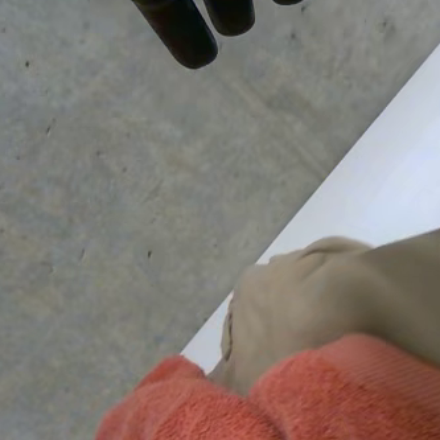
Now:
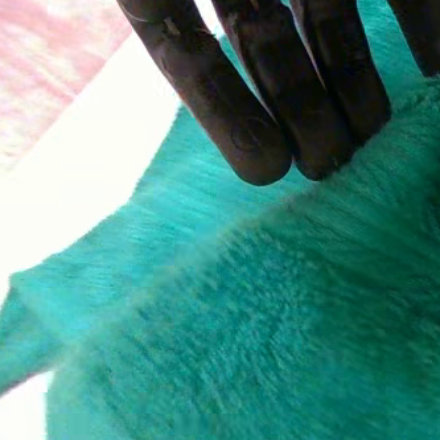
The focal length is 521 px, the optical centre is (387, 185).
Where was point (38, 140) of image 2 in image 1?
[296, 209]
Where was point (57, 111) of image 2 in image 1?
[311, 185]
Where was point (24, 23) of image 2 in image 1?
[296, 113]
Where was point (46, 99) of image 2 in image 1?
[305, 175]
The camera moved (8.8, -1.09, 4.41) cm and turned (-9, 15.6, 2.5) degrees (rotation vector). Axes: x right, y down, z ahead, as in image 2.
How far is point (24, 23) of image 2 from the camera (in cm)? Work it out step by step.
Same point in image 1: (296, 113)
Lens distortion: too large to triangulate
Depth ≈ 53.7 cm
